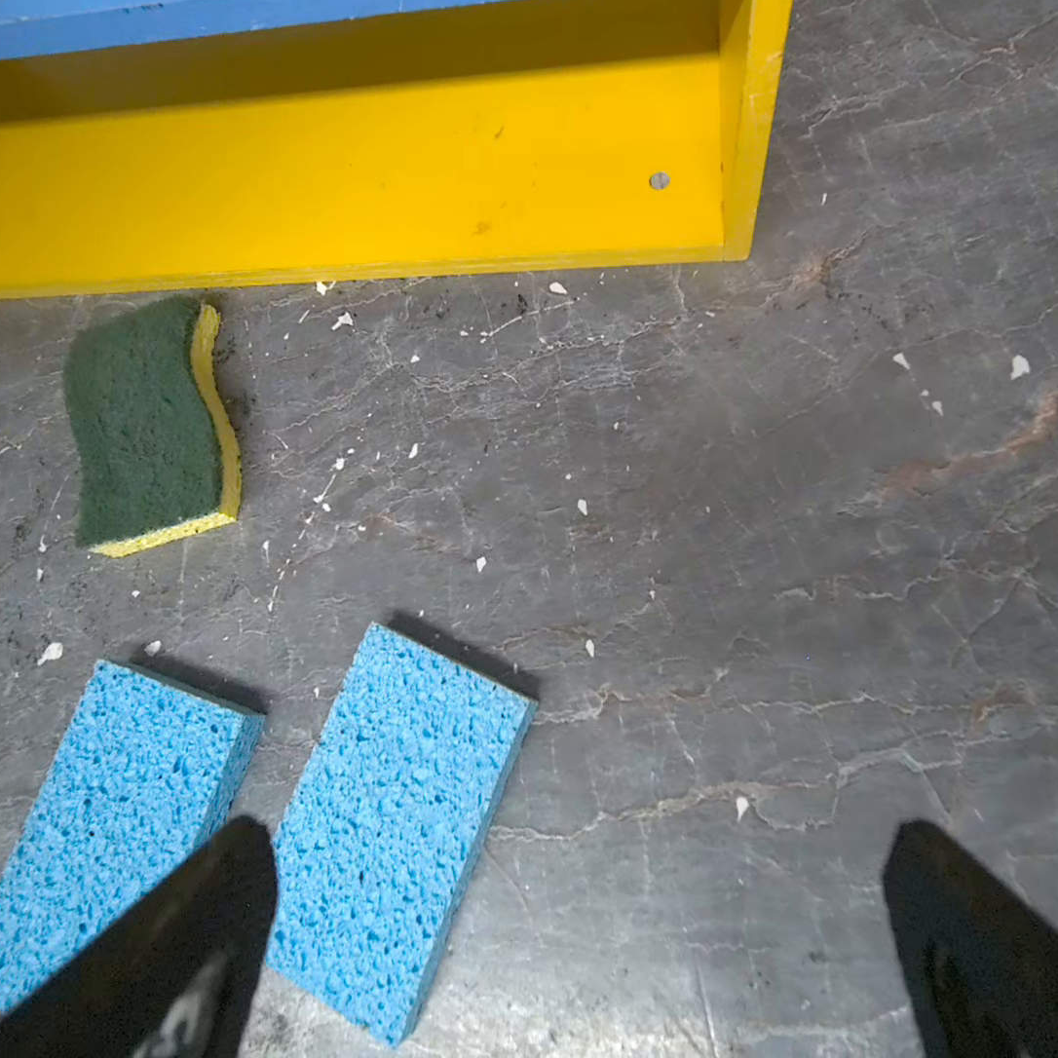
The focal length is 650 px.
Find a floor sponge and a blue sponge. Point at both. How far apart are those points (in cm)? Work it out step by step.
Floor sponge: at (160, 463), depth ≈ 29.8 cm
Blue sponge: at (413, 759), depth ≈ 25.5 cm
Difference in the image plane ≈ 16.7 cm
Depth difference = 29.8 − 25.5 = 4.3 cm
Total distance = √(difference in the image plane² + depth difference²) = √(16.7² + 4.3²) = 17.2 cm
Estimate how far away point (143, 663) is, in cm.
29.7
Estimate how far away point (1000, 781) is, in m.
0.240
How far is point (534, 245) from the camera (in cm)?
31.8
